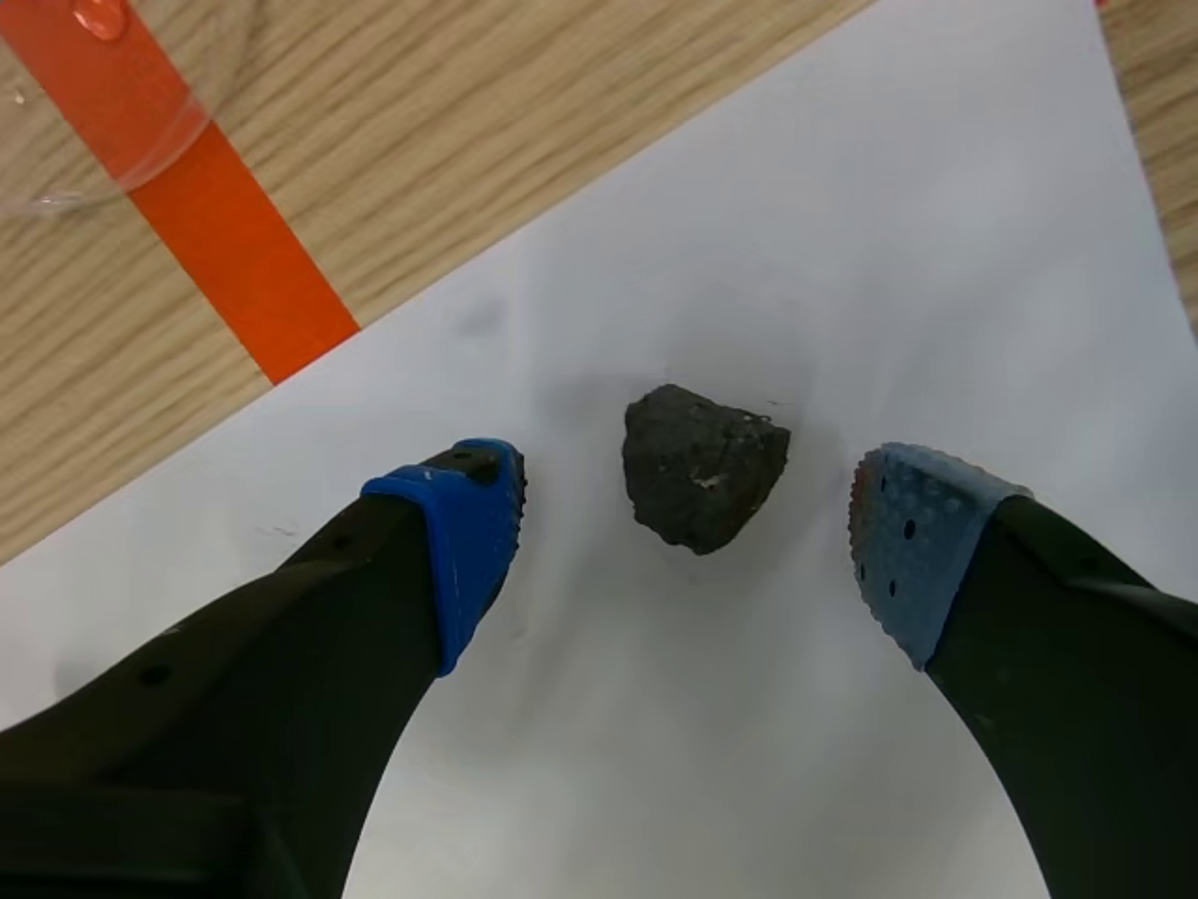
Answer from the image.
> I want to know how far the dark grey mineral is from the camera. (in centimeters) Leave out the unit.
10.7
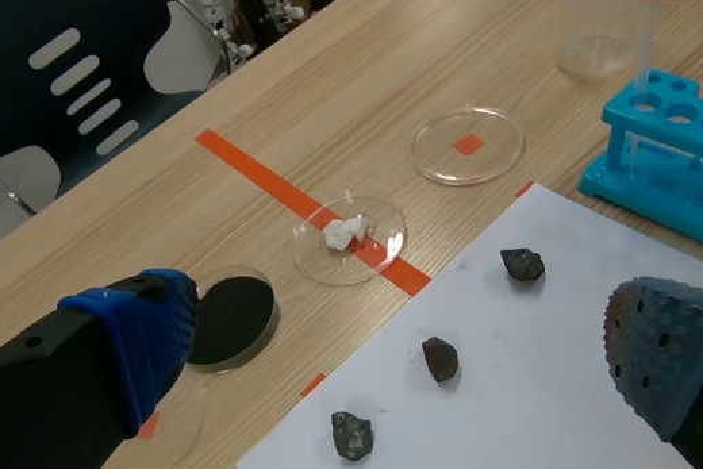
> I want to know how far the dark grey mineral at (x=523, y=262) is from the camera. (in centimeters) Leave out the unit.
34.2
